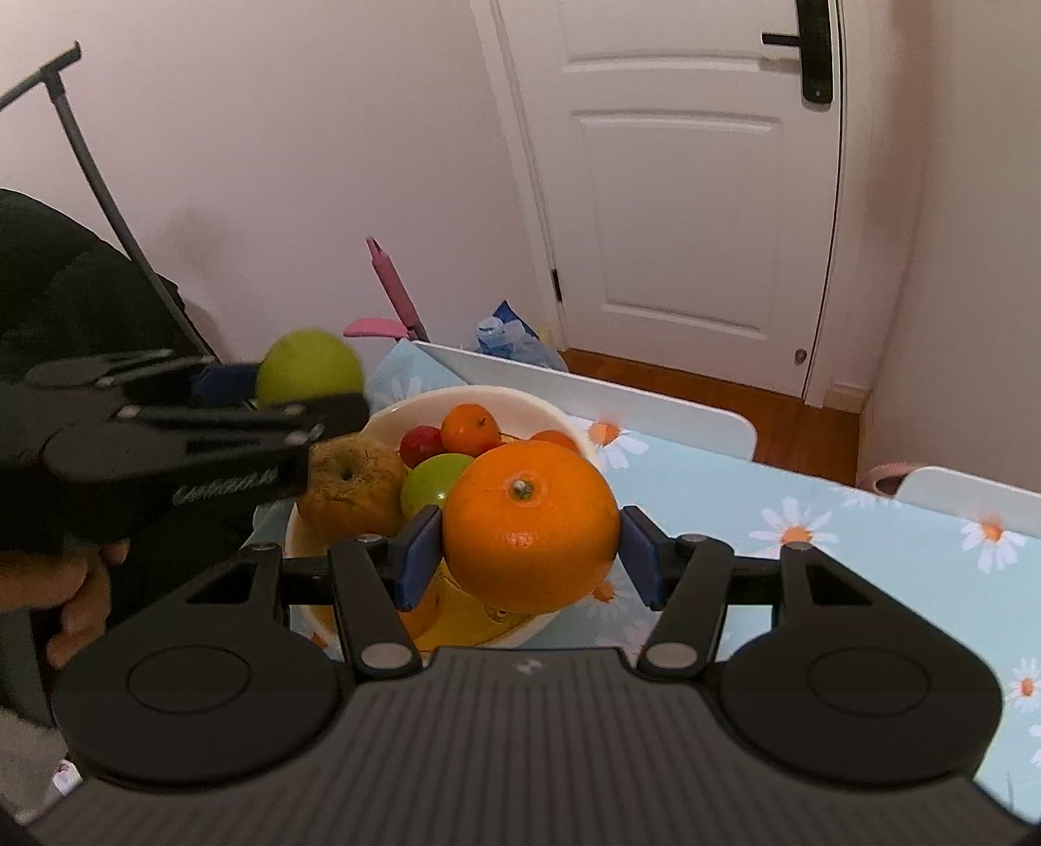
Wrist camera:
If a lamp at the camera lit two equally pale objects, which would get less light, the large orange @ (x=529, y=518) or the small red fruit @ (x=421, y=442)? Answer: the small red fruit
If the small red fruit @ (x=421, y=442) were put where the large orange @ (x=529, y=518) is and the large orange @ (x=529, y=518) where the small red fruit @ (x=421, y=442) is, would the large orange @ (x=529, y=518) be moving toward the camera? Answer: no
